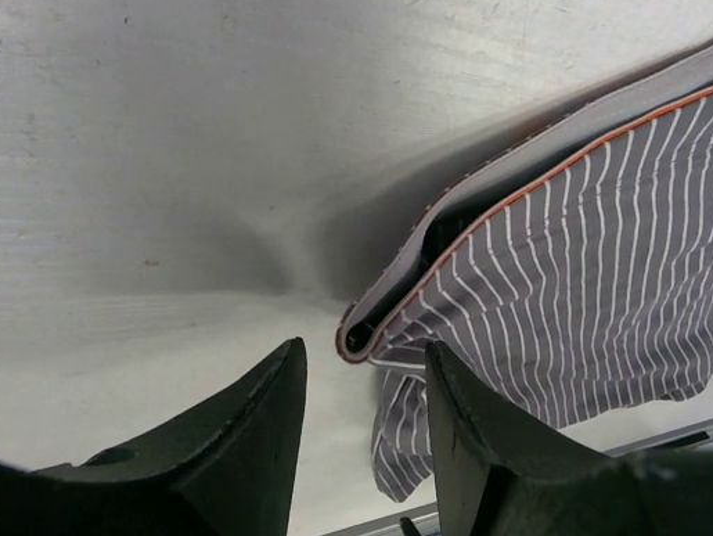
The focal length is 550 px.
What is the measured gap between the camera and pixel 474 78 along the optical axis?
0.410ft

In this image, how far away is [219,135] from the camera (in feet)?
0.377

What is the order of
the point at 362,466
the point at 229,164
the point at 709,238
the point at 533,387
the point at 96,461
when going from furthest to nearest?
the point at 362,466, the point at 533,387, the point at 709,238, the point at 229,164, the point at 96,461

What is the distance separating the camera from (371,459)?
0.905ft

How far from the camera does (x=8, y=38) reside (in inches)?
3.53

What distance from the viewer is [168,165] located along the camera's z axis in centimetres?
11.6

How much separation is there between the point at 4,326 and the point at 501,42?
0.133m

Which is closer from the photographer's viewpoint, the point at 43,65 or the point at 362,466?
the point at 43,65

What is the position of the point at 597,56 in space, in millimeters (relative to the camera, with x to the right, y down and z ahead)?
(60, -53, 133)

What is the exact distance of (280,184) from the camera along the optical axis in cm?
13.0

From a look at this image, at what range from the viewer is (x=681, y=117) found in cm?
14.9

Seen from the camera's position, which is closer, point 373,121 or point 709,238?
point 373,121

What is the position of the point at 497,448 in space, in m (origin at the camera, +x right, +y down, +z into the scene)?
(0.020, 0.026, 0.075)

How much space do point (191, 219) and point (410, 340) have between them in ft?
0.267

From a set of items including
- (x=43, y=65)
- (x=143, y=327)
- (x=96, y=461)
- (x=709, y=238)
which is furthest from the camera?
(x=709, y=238)

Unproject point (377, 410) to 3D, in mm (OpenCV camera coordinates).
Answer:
(10, 65, 244)

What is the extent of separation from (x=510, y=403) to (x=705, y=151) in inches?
4.88

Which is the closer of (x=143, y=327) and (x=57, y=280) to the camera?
(x=57, y=280)

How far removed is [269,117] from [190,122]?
1.6 centimetres

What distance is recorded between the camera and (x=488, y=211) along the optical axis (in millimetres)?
145

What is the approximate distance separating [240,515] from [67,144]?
0.245 feet

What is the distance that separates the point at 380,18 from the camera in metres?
0.108
